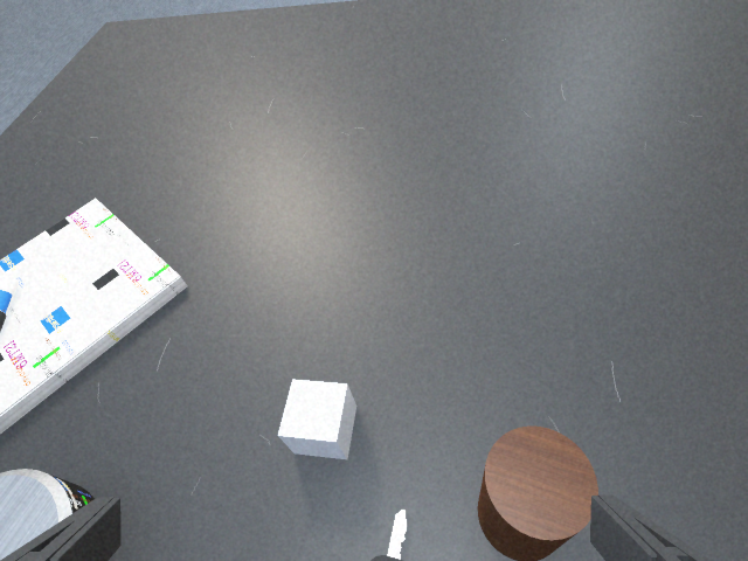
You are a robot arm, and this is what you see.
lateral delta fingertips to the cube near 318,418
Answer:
2.1 centimetres to the left
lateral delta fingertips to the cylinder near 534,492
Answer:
6.4 centimetres to the right
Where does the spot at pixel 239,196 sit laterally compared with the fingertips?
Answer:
10.2 centimetres to the left
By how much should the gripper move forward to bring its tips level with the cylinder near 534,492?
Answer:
6.2 centimetres
